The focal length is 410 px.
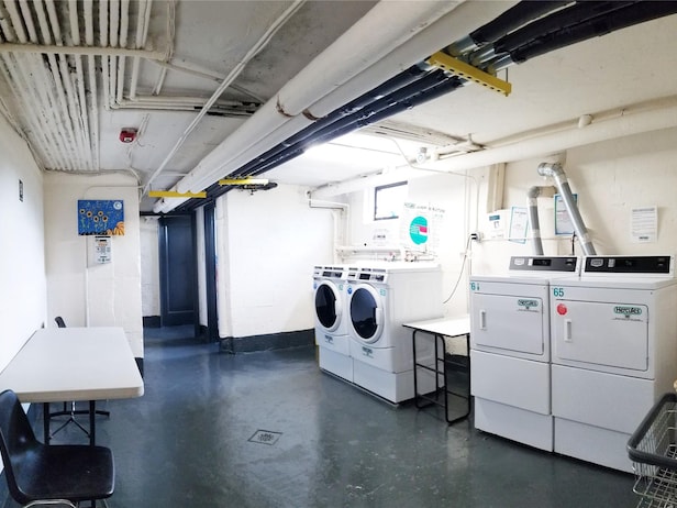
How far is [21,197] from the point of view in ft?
10.2

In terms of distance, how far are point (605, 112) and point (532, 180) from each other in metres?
0.95

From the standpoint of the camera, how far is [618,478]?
2520mm

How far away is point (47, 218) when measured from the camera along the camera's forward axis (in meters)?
4.46

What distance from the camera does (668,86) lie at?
8.31ft

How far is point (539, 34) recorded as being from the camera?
5.01ft

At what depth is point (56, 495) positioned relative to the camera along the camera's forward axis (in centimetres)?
166

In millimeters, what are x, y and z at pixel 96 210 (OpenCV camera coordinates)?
(-2724, -488, 4632)

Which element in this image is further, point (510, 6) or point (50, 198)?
point (50, 198)

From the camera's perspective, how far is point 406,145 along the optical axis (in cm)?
394

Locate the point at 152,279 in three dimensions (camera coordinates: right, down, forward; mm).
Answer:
(-3662, 508, 8088)

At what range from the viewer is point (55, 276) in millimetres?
4515

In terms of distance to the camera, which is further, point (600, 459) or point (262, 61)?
point (600, 459)

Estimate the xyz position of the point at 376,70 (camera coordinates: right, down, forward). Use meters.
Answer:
(0.15, -0.74, 1.65)

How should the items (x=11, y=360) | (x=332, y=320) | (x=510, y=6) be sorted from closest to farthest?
1. (x=510, y=6)
2. (x=11, y=360)
3. (x=332, y=320)

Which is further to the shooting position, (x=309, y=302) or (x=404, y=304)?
(x=309, y=302)

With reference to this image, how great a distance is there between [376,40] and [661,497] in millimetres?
1682

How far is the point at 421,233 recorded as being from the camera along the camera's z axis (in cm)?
464

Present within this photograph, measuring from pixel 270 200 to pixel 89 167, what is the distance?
7.56 ft

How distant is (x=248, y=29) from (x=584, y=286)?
97.2 inches

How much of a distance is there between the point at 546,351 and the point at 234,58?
267 cm

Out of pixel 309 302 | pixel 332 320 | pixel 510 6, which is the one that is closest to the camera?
pixel 510 6

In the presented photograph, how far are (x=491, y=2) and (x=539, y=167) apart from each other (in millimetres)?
2678
